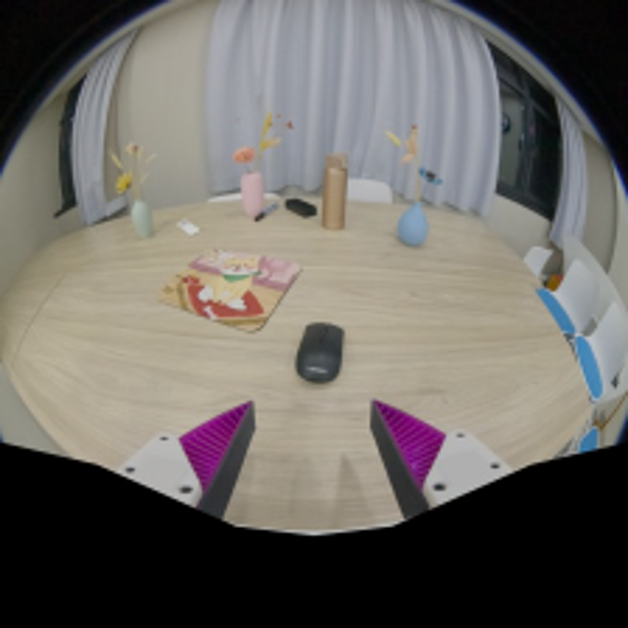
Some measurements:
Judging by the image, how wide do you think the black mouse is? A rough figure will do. approximately 5 cm
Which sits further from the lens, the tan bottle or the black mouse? the tan bottle
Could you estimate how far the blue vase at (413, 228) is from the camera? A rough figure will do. approximately 57 cm
